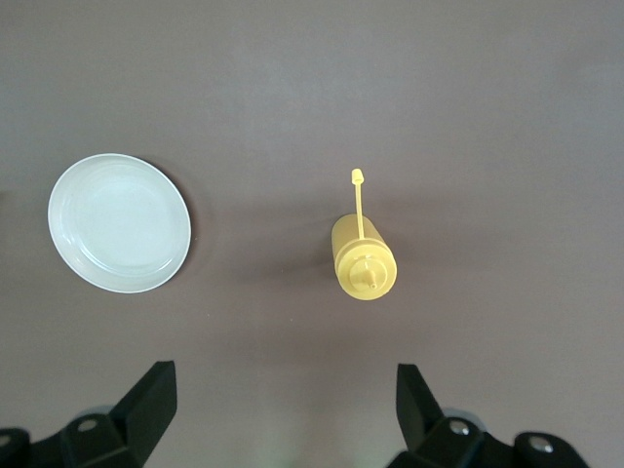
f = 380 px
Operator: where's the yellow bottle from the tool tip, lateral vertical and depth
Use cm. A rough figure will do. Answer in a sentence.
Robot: In gripper coordinates, the offset from the fingertips to the yellow bottle is 6cm right, 1cm up and 22cm forward.
